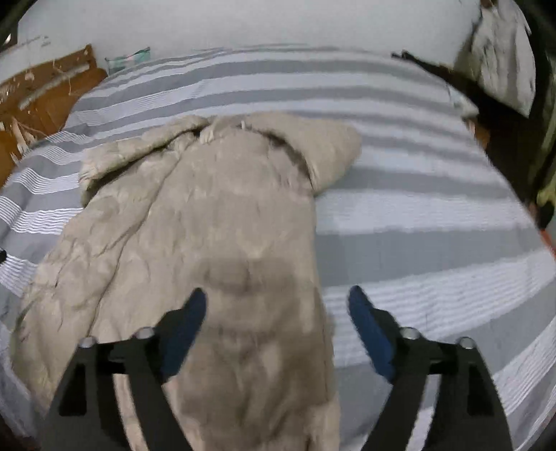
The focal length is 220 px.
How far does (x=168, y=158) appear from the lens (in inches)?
16.11

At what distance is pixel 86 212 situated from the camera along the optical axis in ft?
0.999

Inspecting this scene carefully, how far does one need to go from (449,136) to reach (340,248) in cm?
72.4

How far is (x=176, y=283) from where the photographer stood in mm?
214

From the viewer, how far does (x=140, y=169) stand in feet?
1.264

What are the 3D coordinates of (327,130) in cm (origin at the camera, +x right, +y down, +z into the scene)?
(8.6, -16.4, 35.2)

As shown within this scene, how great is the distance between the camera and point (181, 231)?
268 mm

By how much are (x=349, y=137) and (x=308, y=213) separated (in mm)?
178

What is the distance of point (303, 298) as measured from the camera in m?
0.207

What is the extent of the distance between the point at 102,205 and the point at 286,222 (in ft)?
1.091

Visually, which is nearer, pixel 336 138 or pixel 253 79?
pixel 336 138

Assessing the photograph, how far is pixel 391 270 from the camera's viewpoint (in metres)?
0.266

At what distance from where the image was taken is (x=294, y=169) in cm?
33.8

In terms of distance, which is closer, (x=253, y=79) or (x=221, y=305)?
(x=221, y=305)

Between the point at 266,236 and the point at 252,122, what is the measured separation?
0.345 metres

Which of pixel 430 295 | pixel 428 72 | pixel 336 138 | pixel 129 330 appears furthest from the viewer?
pixel 428 72

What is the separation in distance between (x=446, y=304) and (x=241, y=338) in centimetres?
26.2

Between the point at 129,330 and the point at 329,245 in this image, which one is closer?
the point at 129,330

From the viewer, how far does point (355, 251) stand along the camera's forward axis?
0.289 meters

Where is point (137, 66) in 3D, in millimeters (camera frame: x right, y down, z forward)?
(-850, -977, 892)

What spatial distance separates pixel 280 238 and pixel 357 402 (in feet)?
0.674

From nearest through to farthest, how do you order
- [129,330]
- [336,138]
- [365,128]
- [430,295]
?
[129,330]
[430,295]
[336,138]
[365,128]

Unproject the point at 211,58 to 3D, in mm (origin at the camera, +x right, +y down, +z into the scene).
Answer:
(-313, -795, 800)
